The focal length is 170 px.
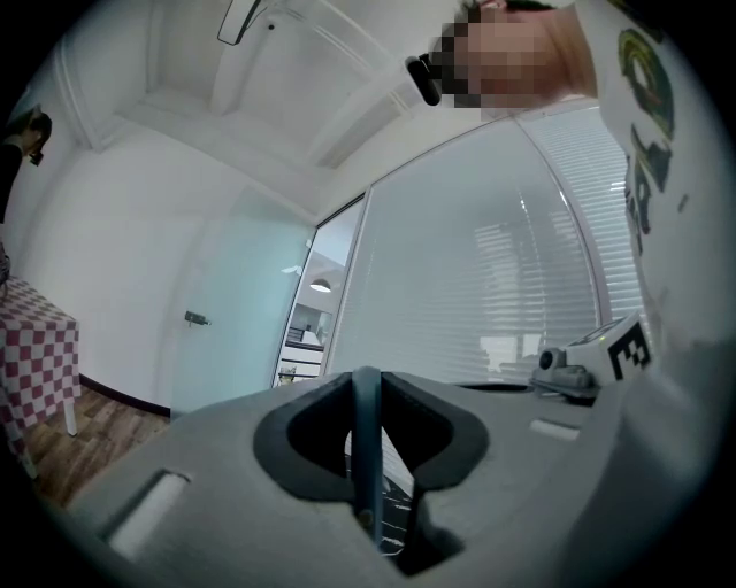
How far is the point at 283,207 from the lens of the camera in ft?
5.800

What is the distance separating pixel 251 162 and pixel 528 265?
2672mm

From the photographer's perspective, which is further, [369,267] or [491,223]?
[369,267]

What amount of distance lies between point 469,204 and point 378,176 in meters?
0.920

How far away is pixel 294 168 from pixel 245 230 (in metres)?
1.225

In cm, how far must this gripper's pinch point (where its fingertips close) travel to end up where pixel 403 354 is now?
60.2

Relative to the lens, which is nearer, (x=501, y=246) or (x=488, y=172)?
(x=501, y=246)

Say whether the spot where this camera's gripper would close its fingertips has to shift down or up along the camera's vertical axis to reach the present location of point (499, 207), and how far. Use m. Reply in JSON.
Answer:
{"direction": "up", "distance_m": 0.388}

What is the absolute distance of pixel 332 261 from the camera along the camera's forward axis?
8.638ft

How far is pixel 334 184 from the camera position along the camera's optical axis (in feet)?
7.213

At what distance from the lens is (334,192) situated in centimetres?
203.8

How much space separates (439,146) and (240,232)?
1860mm

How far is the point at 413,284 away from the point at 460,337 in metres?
0.303

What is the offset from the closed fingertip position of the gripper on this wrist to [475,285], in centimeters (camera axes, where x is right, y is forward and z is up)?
(36.9, 44.2, 7.4)

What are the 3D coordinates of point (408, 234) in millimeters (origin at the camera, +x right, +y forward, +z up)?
(211, 862, 293)

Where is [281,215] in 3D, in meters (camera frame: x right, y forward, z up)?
(-0.982, 1.753, 0.861)

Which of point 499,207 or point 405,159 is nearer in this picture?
point 499,207

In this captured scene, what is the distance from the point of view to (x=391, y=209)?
3.412 feet

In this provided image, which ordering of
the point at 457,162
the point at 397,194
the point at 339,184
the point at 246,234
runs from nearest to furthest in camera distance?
the point at 457,162
the point at 397,194
the point at 246,234
the point at 339,184

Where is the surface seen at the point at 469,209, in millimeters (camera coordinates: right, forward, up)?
(441, 649, 355)

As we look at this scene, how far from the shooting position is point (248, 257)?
1.511 meters

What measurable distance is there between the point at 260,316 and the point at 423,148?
2022 mm

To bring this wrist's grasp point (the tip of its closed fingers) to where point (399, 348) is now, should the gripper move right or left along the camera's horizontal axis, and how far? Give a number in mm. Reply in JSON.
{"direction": "right", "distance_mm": 121}

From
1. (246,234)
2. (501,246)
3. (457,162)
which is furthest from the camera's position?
(246,234)

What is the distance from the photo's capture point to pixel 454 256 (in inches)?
25.33

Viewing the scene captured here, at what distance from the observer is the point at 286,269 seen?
1.799 metres

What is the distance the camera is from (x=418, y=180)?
949 millimetres
